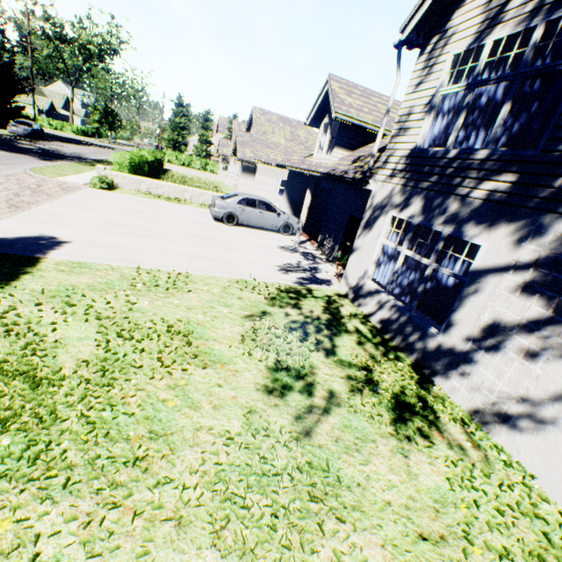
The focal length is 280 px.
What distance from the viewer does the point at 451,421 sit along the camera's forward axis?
15.5 feet

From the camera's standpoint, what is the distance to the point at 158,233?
10375mm

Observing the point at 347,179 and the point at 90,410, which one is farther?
the point at 347,179

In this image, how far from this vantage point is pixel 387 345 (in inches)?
261

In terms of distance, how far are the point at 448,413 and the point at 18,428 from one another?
601 cm

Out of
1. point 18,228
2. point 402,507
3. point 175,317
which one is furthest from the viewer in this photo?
point 18,228

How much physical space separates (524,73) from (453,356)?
5.02 meters

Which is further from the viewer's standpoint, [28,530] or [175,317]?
[175,317]

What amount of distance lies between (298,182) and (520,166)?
542 inches

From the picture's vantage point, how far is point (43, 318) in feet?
15.5

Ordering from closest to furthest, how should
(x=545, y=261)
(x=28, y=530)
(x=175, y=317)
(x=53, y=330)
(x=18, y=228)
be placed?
(x=28, y=530) < (x=545, y=261) < (x=53, y=330) < (x=175, y=317) < (x=18, y=228)

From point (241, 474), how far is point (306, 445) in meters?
0.94

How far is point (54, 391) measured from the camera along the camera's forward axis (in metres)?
3.50

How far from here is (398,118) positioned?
753 centimetres

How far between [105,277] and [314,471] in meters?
5.94

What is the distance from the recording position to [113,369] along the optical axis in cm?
407

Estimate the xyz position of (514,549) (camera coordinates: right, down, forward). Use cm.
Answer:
(250, 288, 301)

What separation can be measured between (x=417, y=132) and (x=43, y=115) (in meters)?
79.6

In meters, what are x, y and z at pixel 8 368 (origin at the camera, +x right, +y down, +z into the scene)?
(-3.51, 1.13, 3.62)

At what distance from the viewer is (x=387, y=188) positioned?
7625 mm

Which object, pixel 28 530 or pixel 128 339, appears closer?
pixel 28 530

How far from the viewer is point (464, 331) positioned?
17.0ft

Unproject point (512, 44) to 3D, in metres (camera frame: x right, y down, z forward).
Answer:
(4.27, -4.37, 5.18)
